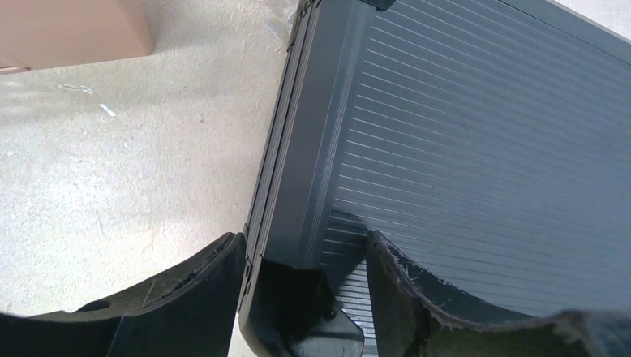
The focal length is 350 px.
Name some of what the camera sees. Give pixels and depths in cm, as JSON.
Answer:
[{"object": "ribbed lid", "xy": [492, 145], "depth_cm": 16.7}]

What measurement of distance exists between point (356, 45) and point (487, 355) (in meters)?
0.126

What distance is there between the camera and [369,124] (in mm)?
149

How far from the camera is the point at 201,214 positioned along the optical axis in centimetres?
22.4

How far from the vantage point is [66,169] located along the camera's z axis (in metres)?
0.201

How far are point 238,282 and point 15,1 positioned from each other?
5.09 inches

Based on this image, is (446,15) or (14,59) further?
(14,59)

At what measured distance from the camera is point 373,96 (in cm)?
14.9

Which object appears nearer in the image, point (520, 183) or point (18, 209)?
point (520, 183)

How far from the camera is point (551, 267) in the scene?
0.182 metres

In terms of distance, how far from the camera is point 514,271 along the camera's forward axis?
175 mm

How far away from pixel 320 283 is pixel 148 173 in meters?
0.134

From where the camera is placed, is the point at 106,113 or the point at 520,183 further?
the point at 106,113

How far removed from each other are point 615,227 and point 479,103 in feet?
0.389

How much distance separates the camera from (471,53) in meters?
0.161

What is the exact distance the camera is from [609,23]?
0.318 metres

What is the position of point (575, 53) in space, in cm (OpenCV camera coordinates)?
(13.7, -6.6, 18.0)

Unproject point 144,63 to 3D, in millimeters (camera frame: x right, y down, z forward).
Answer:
(-103, -69, 211)
